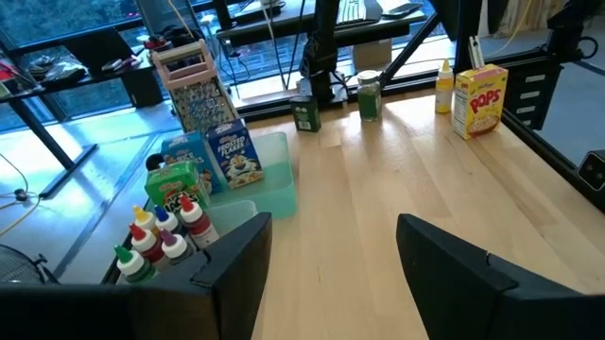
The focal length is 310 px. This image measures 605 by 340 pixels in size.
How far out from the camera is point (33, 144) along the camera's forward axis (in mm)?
3144

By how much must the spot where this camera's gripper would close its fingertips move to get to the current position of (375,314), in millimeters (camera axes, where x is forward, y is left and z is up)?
(255, -74, -151)

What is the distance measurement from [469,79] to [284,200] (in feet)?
1.250

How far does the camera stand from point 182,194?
0.481m

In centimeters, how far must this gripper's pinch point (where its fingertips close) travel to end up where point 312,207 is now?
42.4

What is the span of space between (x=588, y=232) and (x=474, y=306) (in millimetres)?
470

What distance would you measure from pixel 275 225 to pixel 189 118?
0.327 metres

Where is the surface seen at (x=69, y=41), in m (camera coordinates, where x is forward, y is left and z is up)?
(1.974, 1.539, 0.861)

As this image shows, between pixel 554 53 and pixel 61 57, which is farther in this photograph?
pixel 61 57

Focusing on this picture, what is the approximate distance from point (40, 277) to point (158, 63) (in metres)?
1.323

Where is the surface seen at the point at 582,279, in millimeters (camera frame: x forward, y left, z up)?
(351, -321, -123)

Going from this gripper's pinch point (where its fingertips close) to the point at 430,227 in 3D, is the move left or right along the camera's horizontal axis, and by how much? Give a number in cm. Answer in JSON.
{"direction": "right", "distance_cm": 2.7}

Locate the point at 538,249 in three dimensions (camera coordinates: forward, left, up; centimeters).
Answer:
(38.9, -29.9, -9.9)

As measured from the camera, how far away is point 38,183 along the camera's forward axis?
2502 mm

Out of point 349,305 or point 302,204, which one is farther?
point 302,204

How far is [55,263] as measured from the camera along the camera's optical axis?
1.752 meters

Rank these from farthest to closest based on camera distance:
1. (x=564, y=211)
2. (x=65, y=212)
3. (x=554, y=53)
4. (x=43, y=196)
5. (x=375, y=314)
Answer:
(x=43, y=196) → (x=65, y=212) → (x=554, y=53) → (x=564, y=211) → (x=375, y=314)

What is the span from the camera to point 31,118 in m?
2.321

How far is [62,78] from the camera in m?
1.884

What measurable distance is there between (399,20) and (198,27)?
6.555ft

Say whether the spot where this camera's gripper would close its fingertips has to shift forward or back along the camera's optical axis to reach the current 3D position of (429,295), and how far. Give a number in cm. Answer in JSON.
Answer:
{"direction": "back", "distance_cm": 2.6}

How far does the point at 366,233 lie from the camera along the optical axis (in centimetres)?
46.4

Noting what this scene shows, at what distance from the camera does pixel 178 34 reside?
2.111 metres

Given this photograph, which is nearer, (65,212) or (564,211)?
(564,211)

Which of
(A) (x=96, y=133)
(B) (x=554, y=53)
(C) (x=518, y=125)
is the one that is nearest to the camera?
(C) (x=518, y=125)

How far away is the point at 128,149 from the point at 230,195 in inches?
102.33

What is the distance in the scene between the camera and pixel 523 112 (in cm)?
81.8
